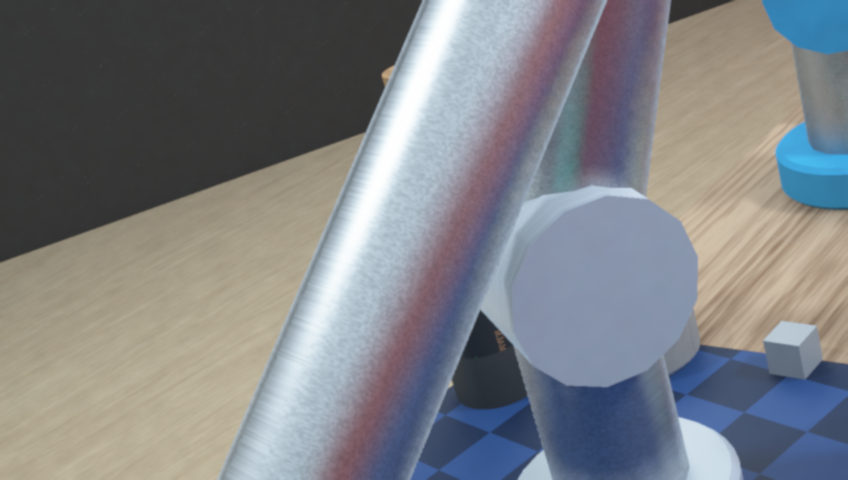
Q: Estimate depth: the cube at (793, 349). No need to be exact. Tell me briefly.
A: Roughly 815 mm from the viewpoint.
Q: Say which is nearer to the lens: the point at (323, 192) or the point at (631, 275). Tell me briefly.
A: The point at (631, 275) is closer.
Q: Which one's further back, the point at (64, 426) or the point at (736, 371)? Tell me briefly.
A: I think the point at (64, 426).
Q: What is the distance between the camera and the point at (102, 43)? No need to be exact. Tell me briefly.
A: Somewhere near 4230 mm.
